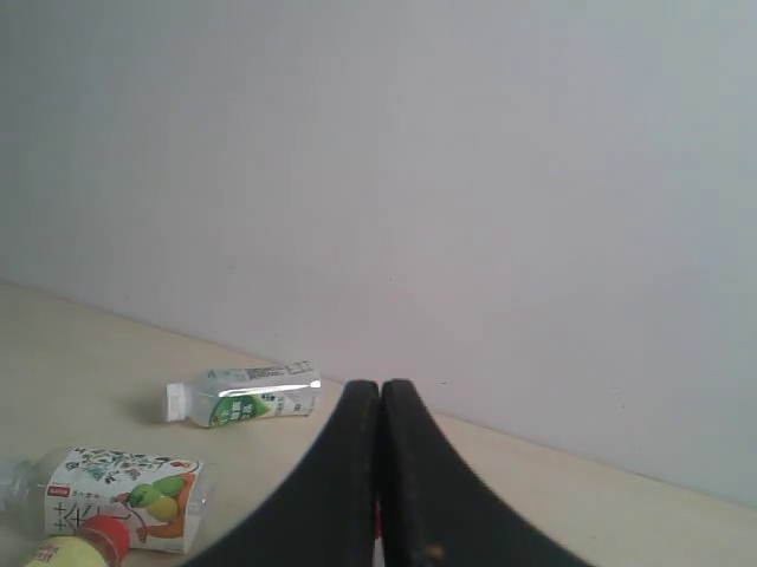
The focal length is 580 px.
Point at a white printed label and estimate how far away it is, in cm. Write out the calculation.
Location: (133, 487)
Edge pixels: (46, 489), (187, 506)
Size in the image = sqrt((187 - 46)^2 + (506 - 489)^2) = 142 px
True size ≈ 11.1 cm
Depth = focal length * true size / size in the image = 580 * 11.1 / 142 = 45.3 cm
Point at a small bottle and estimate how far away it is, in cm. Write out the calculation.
Location: (225, 396)
Edge pixels: (164, 403), (319, 388)
Size in the image = sqrt((319 - 164)^2 + (403 - 388)^2) = 156 px
True size ≈ 17.3 cm
Depth = focal length * true size / size in the image = 580 * 17.3 / 156 = 64.3 cm
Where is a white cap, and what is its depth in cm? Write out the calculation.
Location: (174, 404)
Edge pixels: (175, 383), (175, 419)
Size in the image = 419 - 383 = 36 px
True size ≈ 4.0 cm
Depth = focal length * true size / size in the image = 580 * 4.0 / 36 = 64.4 cm
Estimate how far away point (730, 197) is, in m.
0.594
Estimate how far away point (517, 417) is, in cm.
72.7
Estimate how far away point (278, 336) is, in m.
0.817
